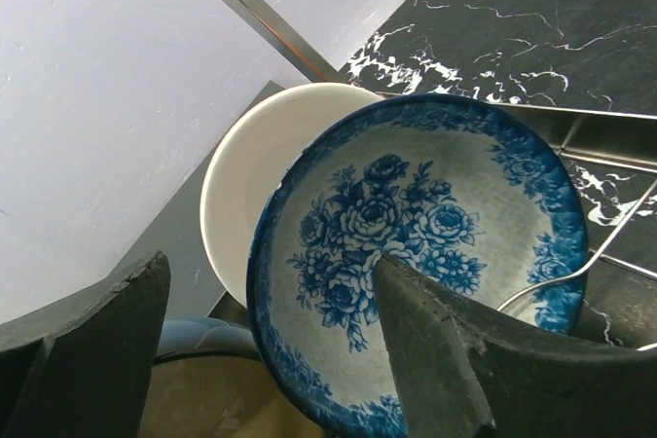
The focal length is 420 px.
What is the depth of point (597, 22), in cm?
26.3
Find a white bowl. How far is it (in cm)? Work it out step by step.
Pixel: (263, 166)
Endpoints: (209, 259), (326, 82)
Apparent size = sqrt((326 - 209)^2 + (259 - 82)^2) = 212 px
Actual size: about 9.5 cm
Distance = focal length * actual size / apparent size = 420 * 9.5 / 212 = 18.8 cm
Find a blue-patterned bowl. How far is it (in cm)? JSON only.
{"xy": [419, 214], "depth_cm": 18.1}
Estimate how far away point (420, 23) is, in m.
0.427
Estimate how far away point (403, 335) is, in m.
0.115
